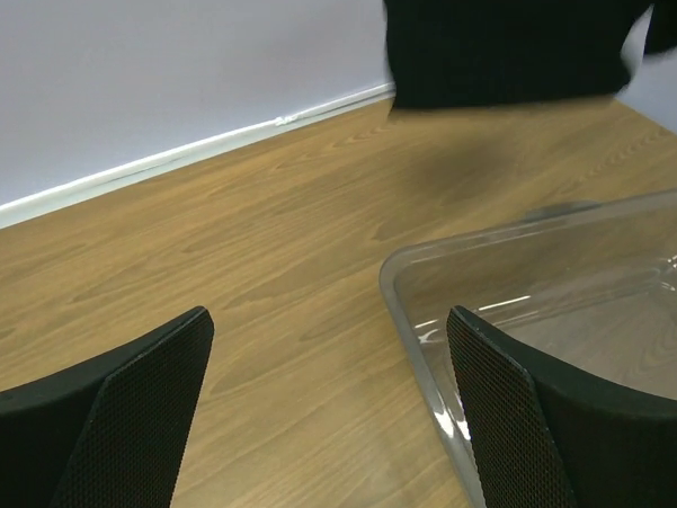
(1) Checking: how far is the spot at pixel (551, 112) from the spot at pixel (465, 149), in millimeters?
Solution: 198 millimeters
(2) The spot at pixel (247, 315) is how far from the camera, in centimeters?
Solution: 45.1 centimeters
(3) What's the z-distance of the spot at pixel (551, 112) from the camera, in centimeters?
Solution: 72.0 centimeters
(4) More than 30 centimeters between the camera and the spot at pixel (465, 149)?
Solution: yes
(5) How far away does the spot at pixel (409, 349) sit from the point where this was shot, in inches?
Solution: 13.8 inches
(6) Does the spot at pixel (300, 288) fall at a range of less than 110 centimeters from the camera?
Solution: yes
